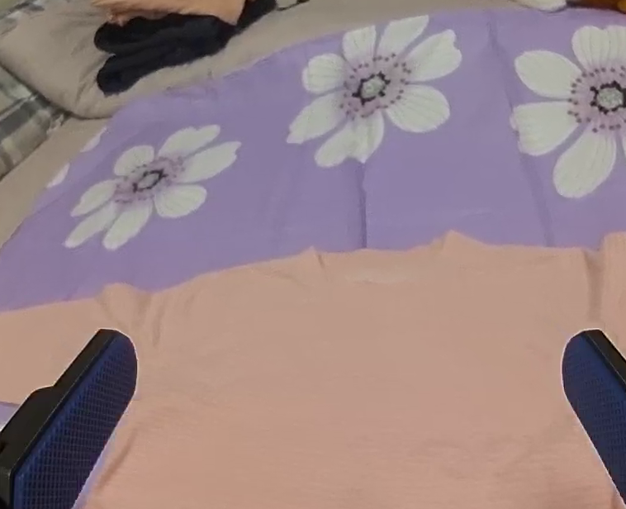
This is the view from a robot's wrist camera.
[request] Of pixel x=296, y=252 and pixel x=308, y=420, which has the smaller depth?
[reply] Pixel x=308, y=420
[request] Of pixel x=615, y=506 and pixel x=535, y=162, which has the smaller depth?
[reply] Pixel x=615, y=506
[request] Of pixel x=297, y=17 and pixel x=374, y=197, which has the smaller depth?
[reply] Pixel x=374, y=197
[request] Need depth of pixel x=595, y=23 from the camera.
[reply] 0.525 m
